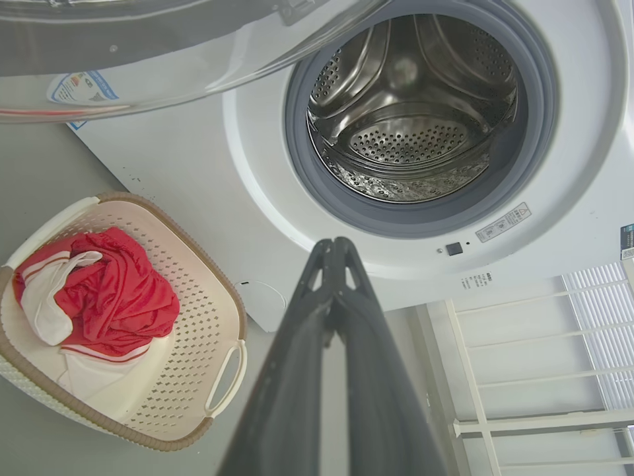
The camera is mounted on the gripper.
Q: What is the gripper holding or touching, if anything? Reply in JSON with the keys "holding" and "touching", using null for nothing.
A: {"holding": null, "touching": null}
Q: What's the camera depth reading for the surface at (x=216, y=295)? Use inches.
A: Approx. 21.8 inches.
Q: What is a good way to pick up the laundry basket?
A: Grip it by its handles.
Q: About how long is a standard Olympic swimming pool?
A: 50 metres
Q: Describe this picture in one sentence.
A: A gripper points toward an open front-loading washing machine, with a cream basket of red and white clothes on the floor beside it.
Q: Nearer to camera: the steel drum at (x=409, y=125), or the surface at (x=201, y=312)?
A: The surface at (x=201, y=312).
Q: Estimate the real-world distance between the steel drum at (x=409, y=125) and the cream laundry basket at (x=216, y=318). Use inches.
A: Approx. 24.3 inches.
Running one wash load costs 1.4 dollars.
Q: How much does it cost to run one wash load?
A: One wash load costs 1.4 dollars.
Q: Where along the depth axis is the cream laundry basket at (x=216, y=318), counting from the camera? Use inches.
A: Approx. 22.1 inches.
